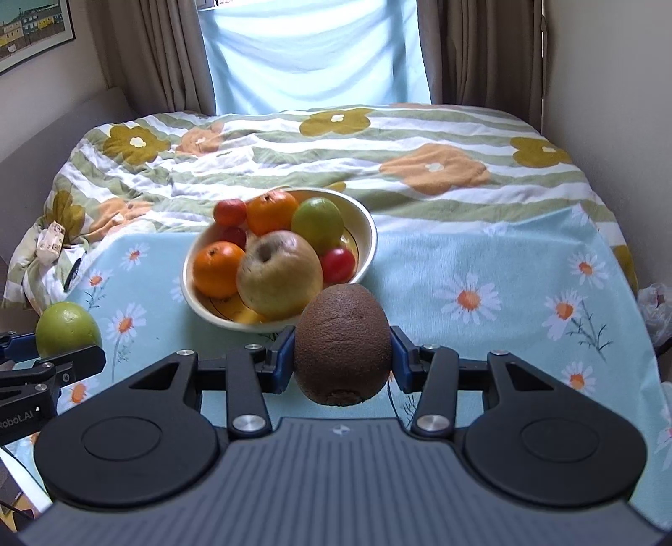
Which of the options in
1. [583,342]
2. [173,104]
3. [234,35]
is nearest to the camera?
[583,342]

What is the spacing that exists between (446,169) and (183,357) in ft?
2.59

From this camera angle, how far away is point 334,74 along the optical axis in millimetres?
1356

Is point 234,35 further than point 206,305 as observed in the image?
Yes

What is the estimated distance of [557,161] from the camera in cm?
71.1

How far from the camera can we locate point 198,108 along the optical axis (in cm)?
145.2

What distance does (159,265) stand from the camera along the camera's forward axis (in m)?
0.36

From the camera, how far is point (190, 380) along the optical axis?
74 millimetres

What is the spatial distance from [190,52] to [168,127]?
1.398 ft

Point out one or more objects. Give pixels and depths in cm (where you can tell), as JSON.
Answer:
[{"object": "blue daisy cloth", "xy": [482, 269], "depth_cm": 28.7}, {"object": "large yellowish apple", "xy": [279, 273], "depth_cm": 23.0}, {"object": "flowered duvet", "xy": [293, 147], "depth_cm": 97.1}, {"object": "brown kiwi", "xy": [342, 344], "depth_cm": 11.5}, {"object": "green apple", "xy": [67, 328]}, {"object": "bowl", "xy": [370, 234], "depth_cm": 29.6}]

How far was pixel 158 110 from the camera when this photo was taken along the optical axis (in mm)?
1358

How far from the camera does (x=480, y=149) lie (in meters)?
0.83

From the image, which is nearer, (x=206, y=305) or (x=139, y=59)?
(x=206, y=305)

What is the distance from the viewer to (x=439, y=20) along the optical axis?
1.00m

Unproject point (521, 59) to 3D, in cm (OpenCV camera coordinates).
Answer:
(79.8, -87.6, 98.9)

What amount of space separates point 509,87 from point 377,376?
58.44 inches

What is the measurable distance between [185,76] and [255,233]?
150.3cm

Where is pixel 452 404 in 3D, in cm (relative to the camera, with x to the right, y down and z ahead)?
(2.6, 3.4, 6.4)
